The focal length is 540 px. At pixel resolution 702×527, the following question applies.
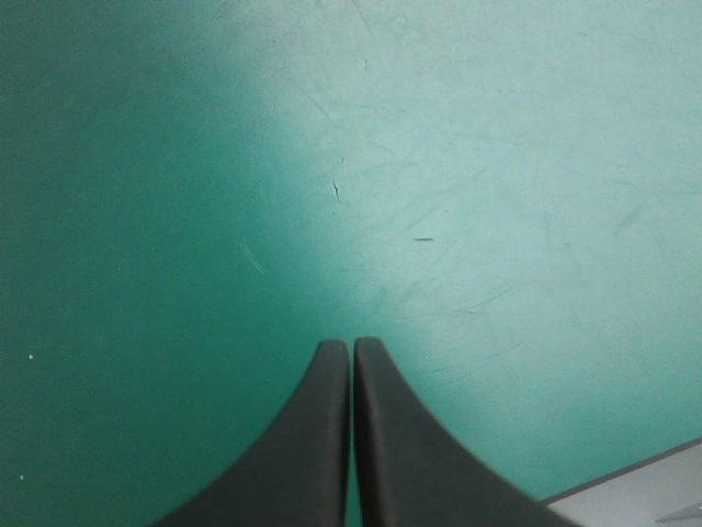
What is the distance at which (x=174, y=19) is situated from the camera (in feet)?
0.932

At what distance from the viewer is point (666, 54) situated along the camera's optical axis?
0.263 m

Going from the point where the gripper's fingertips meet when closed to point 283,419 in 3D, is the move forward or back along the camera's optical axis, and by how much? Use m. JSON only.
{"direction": "back", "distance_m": 0.036}

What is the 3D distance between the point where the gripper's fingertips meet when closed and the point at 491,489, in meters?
0.057

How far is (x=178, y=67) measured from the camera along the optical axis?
28.0 cm

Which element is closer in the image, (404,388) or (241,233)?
(404,388)

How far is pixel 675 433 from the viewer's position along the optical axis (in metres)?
0.233

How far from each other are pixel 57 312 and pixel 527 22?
0.269m

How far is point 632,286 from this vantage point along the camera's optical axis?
0.245m

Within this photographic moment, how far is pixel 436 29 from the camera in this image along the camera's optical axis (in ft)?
0.897

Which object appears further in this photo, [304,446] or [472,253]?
[472,253]

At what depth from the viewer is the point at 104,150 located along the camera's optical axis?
0.275 meters

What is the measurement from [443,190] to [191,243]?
0.124 metres

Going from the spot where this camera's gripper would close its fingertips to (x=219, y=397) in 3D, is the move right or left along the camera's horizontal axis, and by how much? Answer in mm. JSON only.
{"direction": "left", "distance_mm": 60}

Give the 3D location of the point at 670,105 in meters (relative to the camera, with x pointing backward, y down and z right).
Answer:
(-0.258, -0.062, 0.152)

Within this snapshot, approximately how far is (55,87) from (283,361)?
0.184 m

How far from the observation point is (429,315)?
0.249 metres

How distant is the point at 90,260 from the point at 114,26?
0.123m

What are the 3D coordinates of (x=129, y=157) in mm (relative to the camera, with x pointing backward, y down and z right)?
(-273, -40, -108)

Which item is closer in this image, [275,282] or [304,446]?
[304,446]

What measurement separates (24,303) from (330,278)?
149 mm

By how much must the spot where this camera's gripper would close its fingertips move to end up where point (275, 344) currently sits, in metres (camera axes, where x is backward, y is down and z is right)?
(-0.132, 0.018, -0.035)

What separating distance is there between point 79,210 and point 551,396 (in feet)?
0.783

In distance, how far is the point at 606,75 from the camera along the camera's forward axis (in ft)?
0.863

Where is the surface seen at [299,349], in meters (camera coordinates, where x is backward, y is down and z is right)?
(-0.251, 0.052, -0.022)
